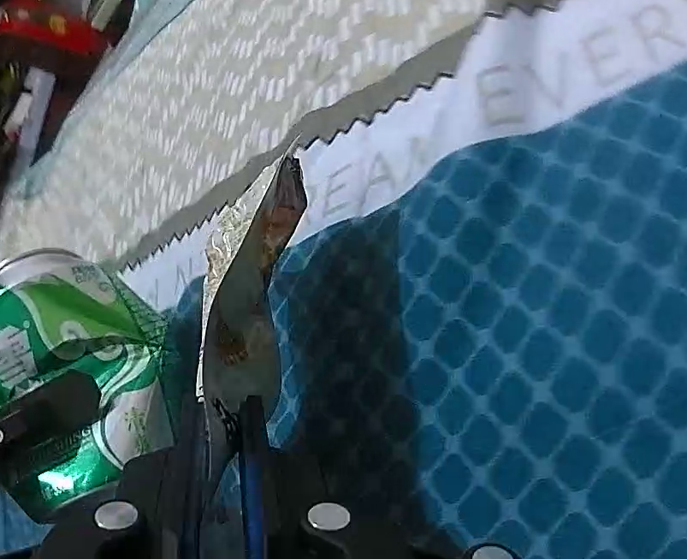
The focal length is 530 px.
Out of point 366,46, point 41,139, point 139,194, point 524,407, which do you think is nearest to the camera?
point 524,407

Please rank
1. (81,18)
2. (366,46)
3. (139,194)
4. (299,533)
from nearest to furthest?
(299,533) → (366,46) → (139,194) → (81,18)

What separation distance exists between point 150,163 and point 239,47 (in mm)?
105

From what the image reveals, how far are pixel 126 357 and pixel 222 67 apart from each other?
211mm

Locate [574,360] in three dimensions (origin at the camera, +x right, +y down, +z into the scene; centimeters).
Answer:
(4.9, 1.6, 10.3)

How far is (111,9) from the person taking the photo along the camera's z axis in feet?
5.338

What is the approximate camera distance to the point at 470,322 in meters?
0.125

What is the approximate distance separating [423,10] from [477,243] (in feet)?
0.337

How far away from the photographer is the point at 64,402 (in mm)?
156

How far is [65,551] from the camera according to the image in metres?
0.060

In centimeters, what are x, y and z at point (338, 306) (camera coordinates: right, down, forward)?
(-0.1, 0.8, 15.9)

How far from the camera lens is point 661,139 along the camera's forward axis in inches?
3.97

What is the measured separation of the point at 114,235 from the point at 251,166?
165 millimetres

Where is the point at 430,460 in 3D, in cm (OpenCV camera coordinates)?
(2.2, 4.2, 11.9)

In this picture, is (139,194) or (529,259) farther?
(139,194)

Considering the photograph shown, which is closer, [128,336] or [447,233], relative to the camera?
[447,233]

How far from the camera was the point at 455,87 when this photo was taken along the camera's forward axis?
5.94 inches

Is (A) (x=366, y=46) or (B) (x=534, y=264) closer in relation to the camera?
(B) (x=534, y=264)

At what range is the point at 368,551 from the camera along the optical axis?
0.234ft

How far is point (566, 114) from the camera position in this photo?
0.399ft

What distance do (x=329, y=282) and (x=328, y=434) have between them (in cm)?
4.7

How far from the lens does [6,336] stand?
165 mm

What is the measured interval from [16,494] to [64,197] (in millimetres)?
449
